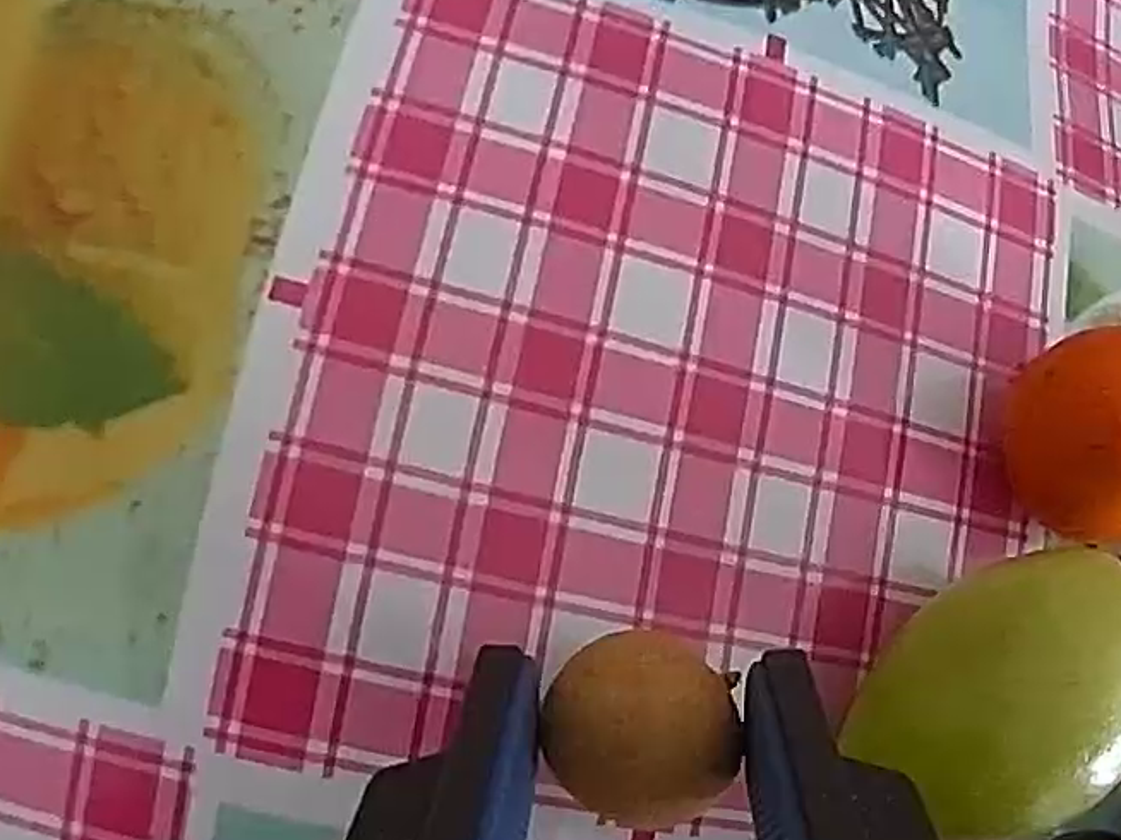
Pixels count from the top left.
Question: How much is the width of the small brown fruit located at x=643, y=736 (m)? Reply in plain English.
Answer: About 0.025 m across.

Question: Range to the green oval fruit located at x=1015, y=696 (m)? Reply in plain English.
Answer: Maybe 0.127 m.

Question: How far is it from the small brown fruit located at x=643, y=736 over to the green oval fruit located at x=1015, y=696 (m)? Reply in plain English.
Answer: About 0.050 m.

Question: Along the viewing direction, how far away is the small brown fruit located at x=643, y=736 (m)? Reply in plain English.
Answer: Depth: 0.117 m.

